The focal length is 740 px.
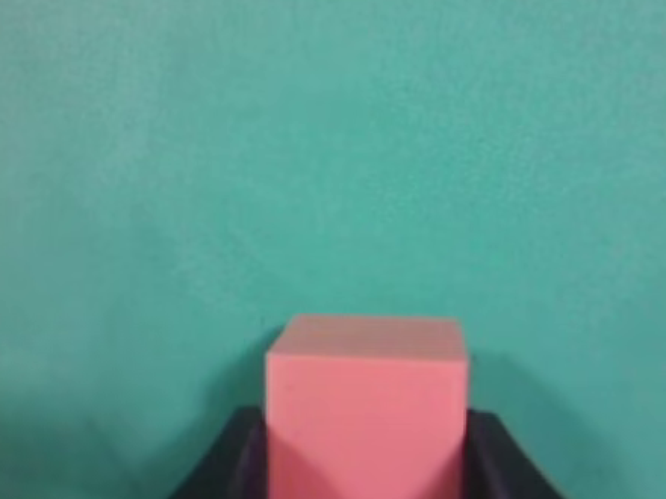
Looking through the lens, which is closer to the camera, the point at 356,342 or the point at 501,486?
the point at 501,486

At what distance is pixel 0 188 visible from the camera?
15.6 cm

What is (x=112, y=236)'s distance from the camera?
15.8 centimetres

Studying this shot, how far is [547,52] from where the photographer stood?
0.486 feet

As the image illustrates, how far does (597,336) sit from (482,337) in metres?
0.024

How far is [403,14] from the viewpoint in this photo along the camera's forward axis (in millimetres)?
149

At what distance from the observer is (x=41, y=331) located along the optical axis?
0.157m

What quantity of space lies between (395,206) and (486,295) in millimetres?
27

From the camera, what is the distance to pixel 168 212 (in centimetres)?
15.6

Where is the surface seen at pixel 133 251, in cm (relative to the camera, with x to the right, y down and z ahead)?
(-4.1, 0.1, 15.8)

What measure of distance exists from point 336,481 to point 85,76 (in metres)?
0.097

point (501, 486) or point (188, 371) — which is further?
point (188, 371)

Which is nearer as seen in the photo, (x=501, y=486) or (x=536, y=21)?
(x=501, y=486)

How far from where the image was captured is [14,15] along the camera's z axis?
155 mm

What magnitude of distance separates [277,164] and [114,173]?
33 mm

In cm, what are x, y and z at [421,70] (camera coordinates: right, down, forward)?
(1.8, -3.6, 15.0)

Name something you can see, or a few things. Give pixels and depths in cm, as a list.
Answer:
- cube block [365, 433]: 11.0 cm

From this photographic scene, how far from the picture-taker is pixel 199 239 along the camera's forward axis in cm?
15.6
